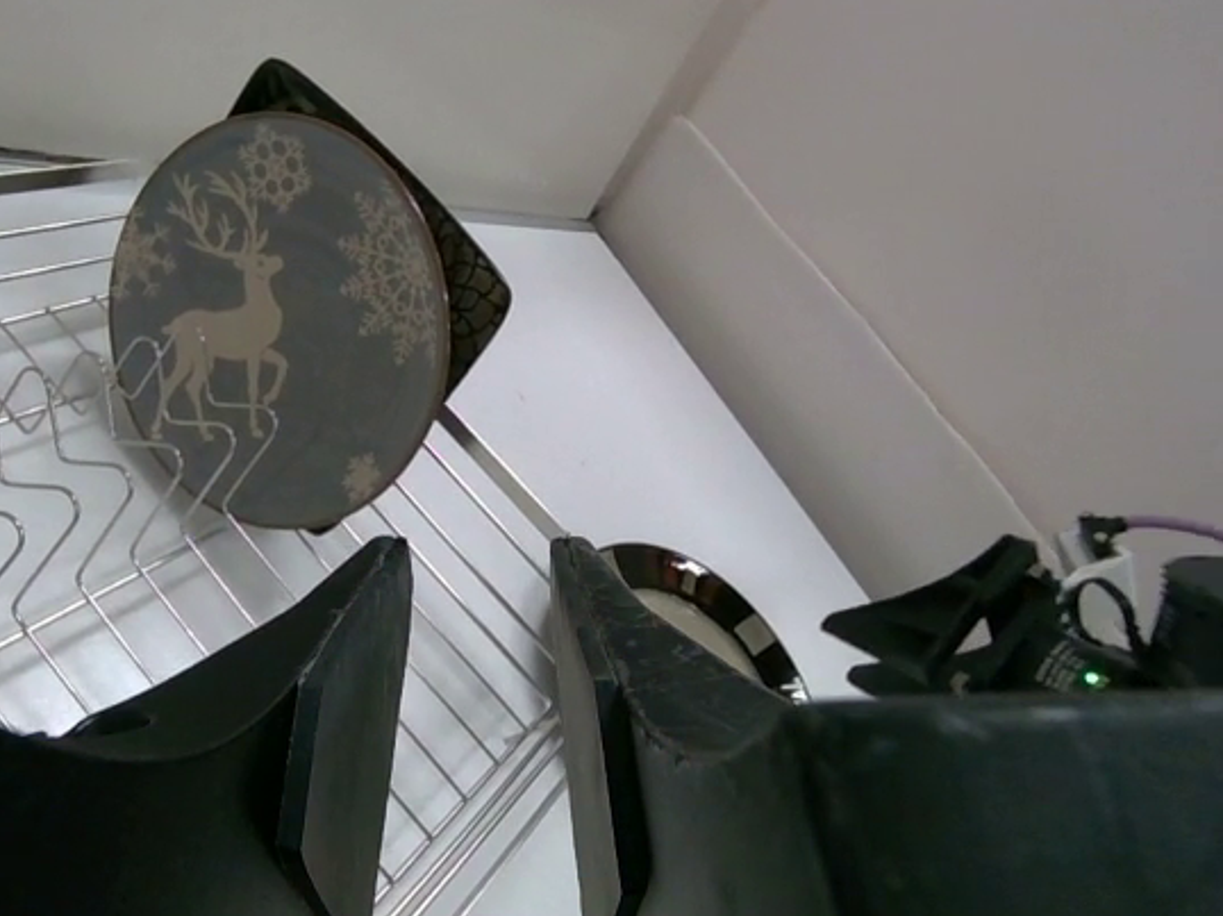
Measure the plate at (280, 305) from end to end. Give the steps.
Actual size ≈ 20.8 cm
Edge pixels: (278, 114), (278, 526)
Size in the image = 526 - 114 = 412 px
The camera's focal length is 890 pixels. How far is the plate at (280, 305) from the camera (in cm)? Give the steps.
Depth = focal length × actual size / size in the image = 890 × 20.8 / 412 = 44.9 cm
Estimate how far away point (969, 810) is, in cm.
3.1
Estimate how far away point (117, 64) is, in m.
0.600
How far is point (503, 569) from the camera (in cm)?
60.0
